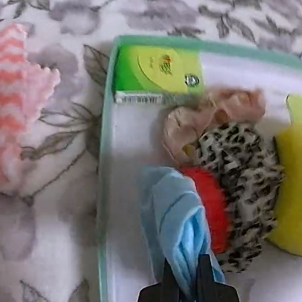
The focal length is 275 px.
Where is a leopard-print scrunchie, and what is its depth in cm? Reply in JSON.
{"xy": [243, 190], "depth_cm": 15.3}
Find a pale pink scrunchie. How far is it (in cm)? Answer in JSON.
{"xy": [220, 109], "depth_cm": 18.4}
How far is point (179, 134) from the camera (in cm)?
18.3
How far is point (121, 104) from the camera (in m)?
0.200
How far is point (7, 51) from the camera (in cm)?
15.7
